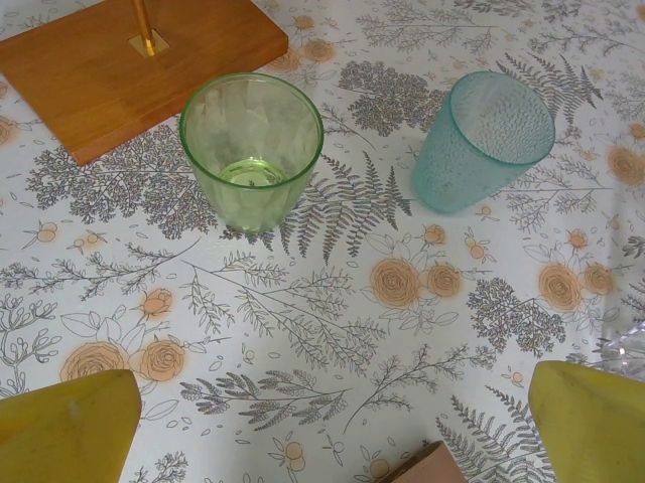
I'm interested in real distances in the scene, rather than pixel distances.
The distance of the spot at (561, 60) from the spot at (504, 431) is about 406 mm.
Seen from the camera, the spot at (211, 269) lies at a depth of 286 mm.
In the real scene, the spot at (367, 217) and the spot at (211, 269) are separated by 130 mm, point to point.
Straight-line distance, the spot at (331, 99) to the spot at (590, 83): 306 mm.
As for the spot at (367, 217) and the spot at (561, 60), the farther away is the spot at (561, 60).
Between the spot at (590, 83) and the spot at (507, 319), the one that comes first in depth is the spot at (507, 319).
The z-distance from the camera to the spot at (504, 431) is 280 mm.
